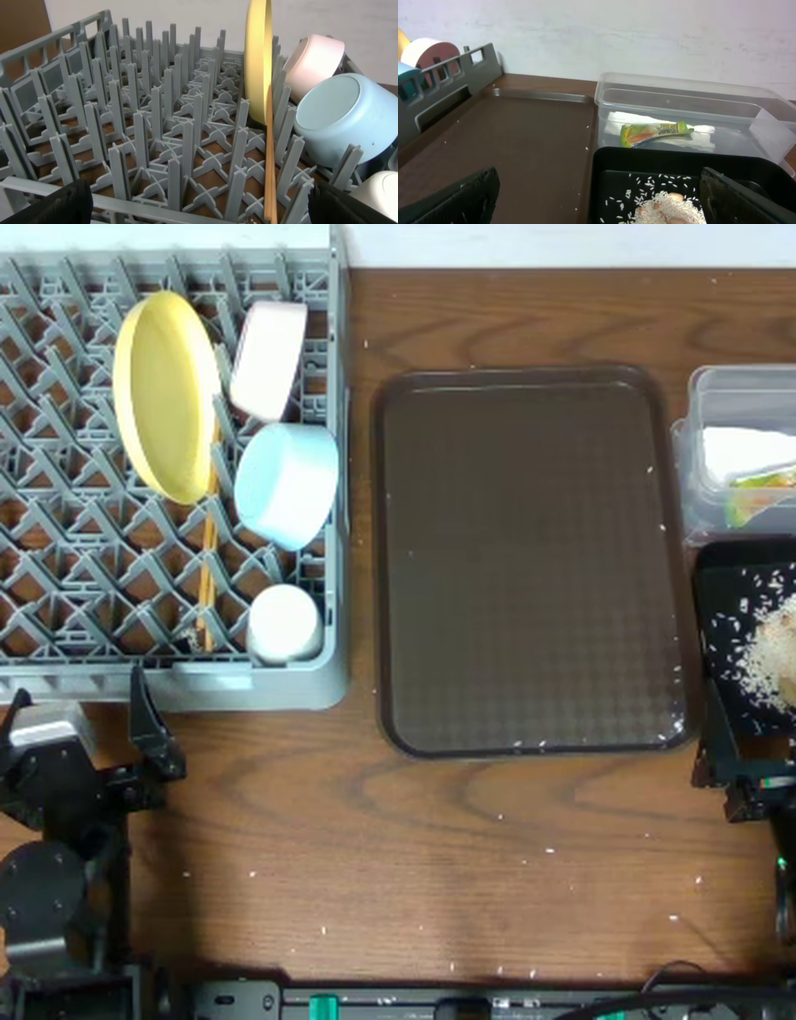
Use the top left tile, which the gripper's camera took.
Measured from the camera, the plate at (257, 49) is 27.4 centimetres away.
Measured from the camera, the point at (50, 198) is 7.5 centimetres away.
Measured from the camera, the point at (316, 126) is 28.6 centimetres away.
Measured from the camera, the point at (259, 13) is 27.5 centimetres away.
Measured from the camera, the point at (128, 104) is 42.1 centimetres away.
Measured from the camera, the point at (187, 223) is 15.8 centimetres away.
